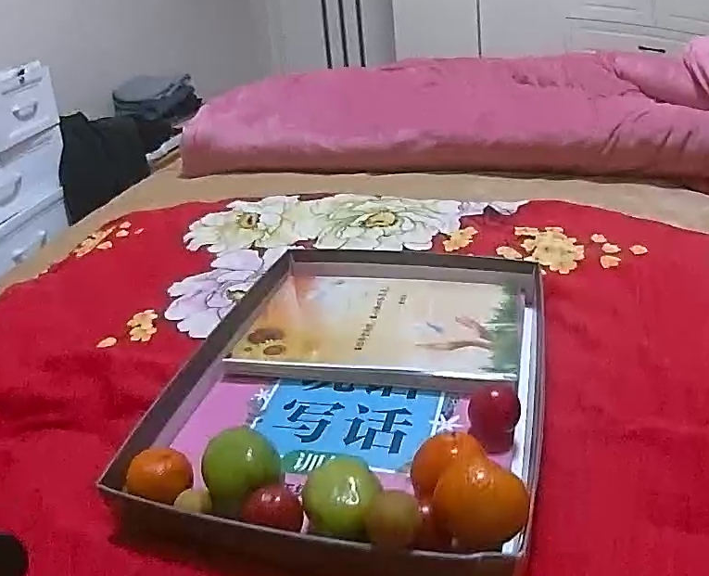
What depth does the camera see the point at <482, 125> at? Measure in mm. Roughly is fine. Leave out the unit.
799
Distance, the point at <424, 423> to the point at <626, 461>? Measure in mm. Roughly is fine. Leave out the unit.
122
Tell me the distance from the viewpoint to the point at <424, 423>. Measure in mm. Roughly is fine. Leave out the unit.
334
